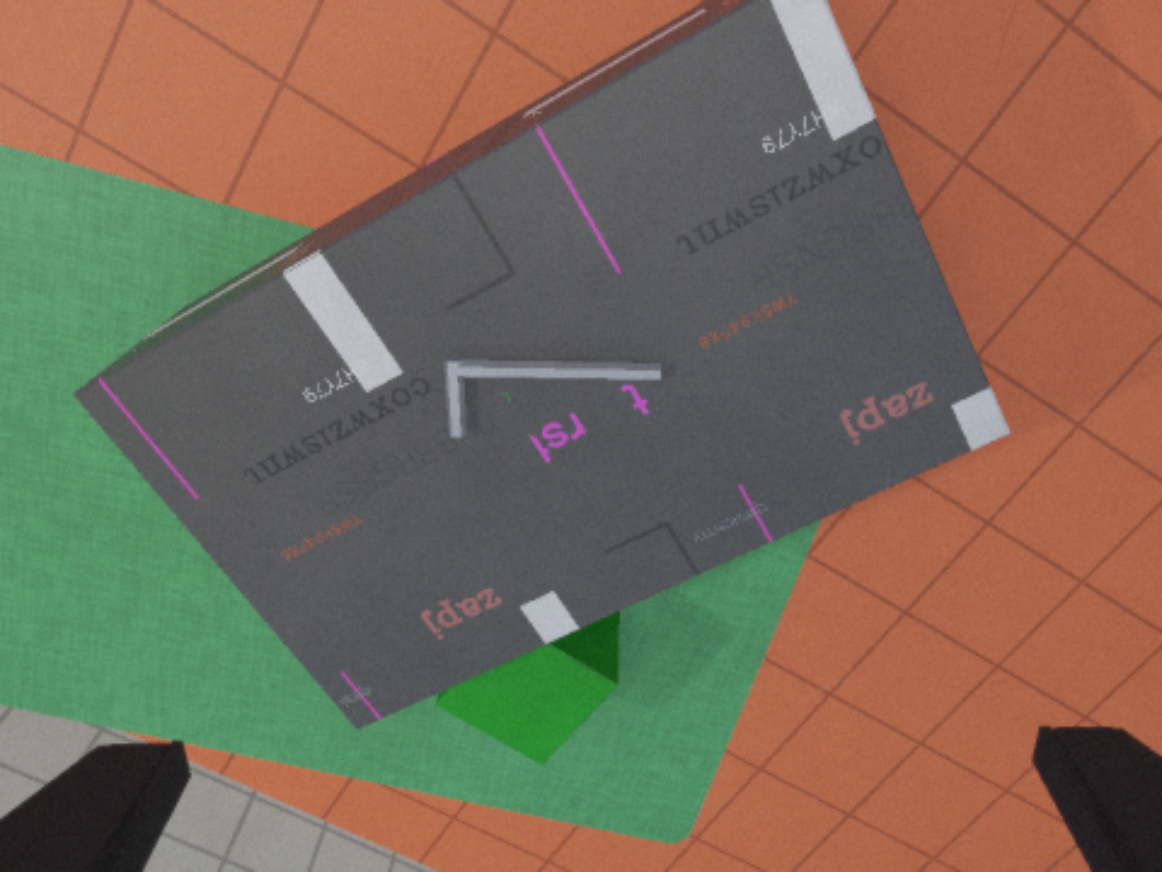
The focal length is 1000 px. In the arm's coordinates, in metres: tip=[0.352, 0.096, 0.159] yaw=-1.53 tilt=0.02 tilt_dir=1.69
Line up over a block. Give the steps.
Block: at (541, 691)
Spot straight below the gripper: (621, 263)
Gap right in the image ≈ -0.030 m
Gap up in the image ≈ -0.165 m
Image right, in the arm's axes = (cos(yaw), sin(yaw)) = (cos(-1.53), sin(-1.53)) = (0.041, -0.999)
Image up, in the arm's axes = (-sin(yaw), cos(yaw)) = (0.999, 0.041)
Move = gap right * image right + gap up * image up = -0.030 * (0.041, -0.999) + (-0.165) * (0.999, 0.041) = (-0.166, 0.023) m
Target = tip + move = (0.352, 0.096) + (-0.166, 0.023) = (0.186, 0.119) m
Length of the move = sqrt((-0.166)^2 + 0.023^2) = 0.168 m
Already lined up (within 0.02 m)? 0.168 >= 0.02, so no
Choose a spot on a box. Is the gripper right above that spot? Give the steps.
Box: at (562, 250)
Spot straight below the gripper: (621, 263)
Gap right in the image ≈ -0.015 m
Gap up in the image ≈ 0.004 m
Image right, in the arm's axes = (cos(yaw), sin(yaw)) = (cos(-1.53), sin(-1.53)) = (0.041, -0.999)
Image up, in the arm's axes = (-sin(yaw), cos(yaw)) = (0.999, 0.041)
Move = gap right * image right + gap up * image up = -0.015 * (0.041, -0.999) + 0.004 * (0.999, 0.041) = (0.003, 0.015) m
Target = tip + move = (0.352, 0.096) + (0.003, 0.015) = (0.355, 0.111) m
Length of the move = sqrt(0.003^2 + 0.015^2) = 0.015 m
Lined up (within 0.02 m)? 0.015 < 0.02, so yes
